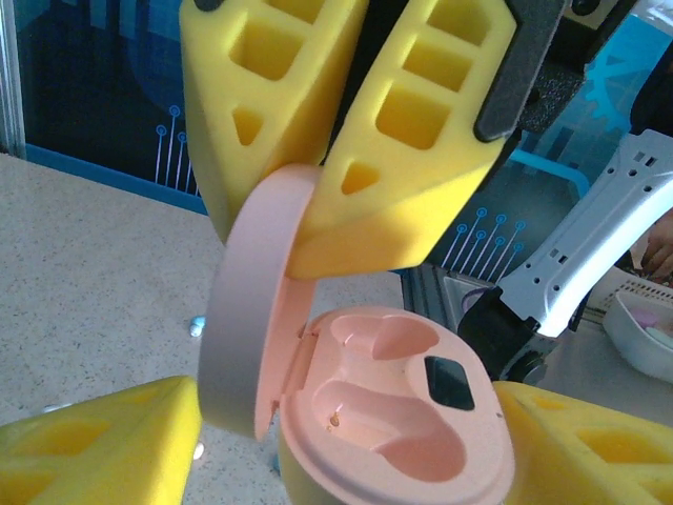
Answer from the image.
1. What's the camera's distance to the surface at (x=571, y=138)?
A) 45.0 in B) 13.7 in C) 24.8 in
C
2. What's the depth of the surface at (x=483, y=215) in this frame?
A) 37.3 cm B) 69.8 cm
B
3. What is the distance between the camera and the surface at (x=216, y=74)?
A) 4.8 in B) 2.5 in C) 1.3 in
B
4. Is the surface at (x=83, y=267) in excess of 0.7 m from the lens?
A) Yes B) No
B
